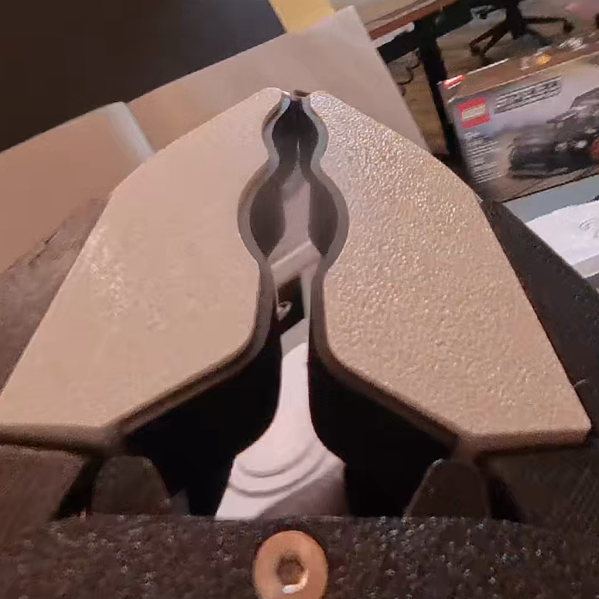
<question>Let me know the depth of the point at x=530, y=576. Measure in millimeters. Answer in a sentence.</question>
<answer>Measured from the camera, the point at x=530, y=576 is 56 millimeters away.</answer>
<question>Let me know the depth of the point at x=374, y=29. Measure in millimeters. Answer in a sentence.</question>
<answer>Measured from the camera, the point at x=374, y=29 is 1882 millimeters away.</answer>
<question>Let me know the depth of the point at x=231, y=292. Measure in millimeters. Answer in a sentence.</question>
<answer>Measured from the camera, the point at x=231, y=292 is 81 millimeters away.</answer>
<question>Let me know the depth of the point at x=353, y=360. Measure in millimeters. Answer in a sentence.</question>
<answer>Measured from the camera, the point at x=353, y=360 is 74 millimeters away.</answer>
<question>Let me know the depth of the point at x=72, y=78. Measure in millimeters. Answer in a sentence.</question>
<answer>Measured from the camera, the point at x=72, y=78 is 347 millimeters away.</answer>
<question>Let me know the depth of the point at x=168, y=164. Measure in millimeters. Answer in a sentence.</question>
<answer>Measured from the camera, the point at x=168, y=164 is 99 millimeters away.</answer>
